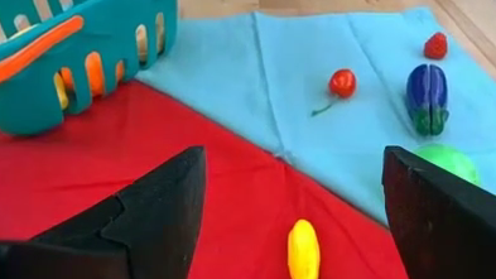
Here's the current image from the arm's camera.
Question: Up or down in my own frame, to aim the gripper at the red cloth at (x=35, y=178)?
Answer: Down

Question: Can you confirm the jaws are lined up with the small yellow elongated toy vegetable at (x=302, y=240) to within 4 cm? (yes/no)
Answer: No

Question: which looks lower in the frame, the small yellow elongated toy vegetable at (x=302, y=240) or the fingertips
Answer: The small yellow elongated toy vegetable at (x=302, y=240)

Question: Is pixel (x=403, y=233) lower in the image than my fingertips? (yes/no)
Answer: Yes

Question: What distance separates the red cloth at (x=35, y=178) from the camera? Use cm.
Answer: ~28 cm

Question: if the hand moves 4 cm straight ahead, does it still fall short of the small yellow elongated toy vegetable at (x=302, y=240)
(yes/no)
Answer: Yes

